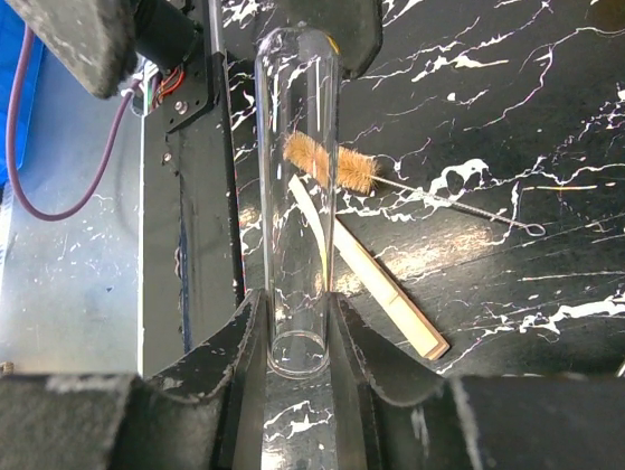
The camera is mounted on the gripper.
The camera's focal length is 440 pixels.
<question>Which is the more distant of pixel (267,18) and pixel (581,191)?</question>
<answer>pixel (267,18)</answer>
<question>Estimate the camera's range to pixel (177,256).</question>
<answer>around 0.410m</answer>
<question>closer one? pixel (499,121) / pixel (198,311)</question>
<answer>pixel (499,121)</answer>
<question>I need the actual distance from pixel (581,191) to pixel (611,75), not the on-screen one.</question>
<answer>around 0.069m</answer>
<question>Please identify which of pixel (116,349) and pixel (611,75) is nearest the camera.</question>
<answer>pixel (611,75)</answer>
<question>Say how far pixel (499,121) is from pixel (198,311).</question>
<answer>around 0.275m</answer>
